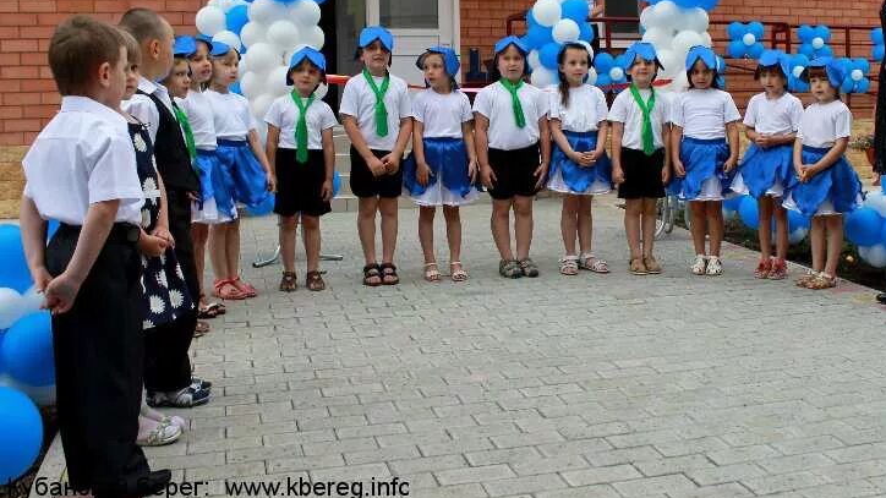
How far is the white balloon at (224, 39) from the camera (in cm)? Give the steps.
Opposite edges: (211, 36), (240, 44)
Physical size ≈ 23.1 cm
Size in pixels = √((240 - 211)² + (44 - 36)²) = 30 px
Focal length ≈ 980 px
Depth = focal length × physical size / size in pixels = 980 × 23.1 / 30 = 754.6 cm
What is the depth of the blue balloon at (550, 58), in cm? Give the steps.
Opposite edges: (552, 41), (552, 71)
Physical size ≈ 26.8 cm
Size in pixels = 71 - 41 = 30 px
Depth = focal length × physical size / size in pixels = 980 × 26.8 / 30 = 875.5 cm
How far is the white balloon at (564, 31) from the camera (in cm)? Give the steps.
Opposite edges: (551, 31), (580, 31)
Physical size ≈ 25.0 cm
Size in pixels = 580 - 551 = 29 px
Depth = focal length × physical size / size in pixels = 980 × 25.0 / 29 = 844.8 cm
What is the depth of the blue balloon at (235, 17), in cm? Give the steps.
Opposite edges: (238, 4), (238, 34)
Physical size ≈ 23.9 cm
Size in pixels = 34 - 4 = 30 px
Depth = focal length × physical size / size in pixels = 980 × 23.9 / 30 = 780.7 cm
